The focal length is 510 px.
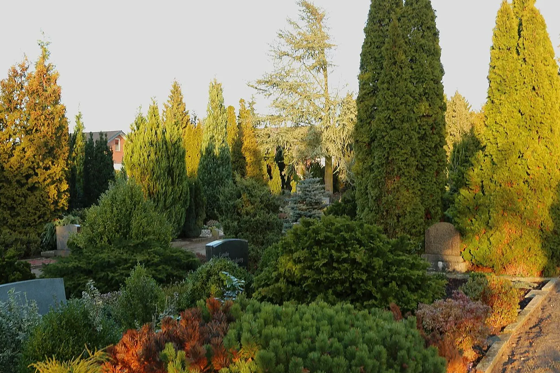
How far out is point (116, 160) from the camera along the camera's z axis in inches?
2492

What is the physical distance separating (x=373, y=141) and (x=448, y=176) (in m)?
3.90

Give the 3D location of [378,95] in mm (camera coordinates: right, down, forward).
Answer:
(2193, -2033, 11239)

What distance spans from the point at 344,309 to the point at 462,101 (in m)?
29.9

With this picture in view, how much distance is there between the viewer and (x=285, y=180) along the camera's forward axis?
3335 centimetres

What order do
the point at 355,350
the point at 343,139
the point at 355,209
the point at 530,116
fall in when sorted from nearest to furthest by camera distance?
the point at 355,350, the point at 530,116, the point at 355,209, the point at 343,139

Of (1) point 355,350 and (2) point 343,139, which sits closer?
(1) point 355,350

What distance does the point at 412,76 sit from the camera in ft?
36.2

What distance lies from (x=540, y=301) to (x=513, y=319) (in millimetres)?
1480

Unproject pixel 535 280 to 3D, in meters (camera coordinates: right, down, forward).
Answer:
(4.85, 1.78, 9.27)

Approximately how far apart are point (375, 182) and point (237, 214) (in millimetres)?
3172

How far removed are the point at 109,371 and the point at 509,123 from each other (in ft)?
29.6

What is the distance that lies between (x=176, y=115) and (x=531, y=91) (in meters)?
16.9

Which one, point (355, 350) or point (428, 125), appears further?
point (428, 125)

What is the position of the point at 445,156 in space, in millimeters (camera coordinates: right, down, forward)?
(3640, -653, 10958)

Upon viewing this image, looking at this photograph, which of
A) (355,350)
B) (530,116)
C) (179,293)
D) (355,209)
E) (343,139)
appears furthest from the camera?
(343,139)

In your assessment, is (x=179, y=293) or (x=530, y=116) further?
(x=530, y=116)

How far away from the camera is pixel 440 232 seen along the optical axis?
10813mm

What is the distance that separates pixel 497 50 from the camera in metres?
10.2

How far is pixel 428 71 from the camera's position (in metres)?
11.0

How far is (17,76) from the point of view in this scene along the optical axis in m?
16.2

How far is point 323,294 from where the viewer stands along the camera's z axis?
5.38 meters

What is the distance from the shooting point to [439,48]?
11.2 m
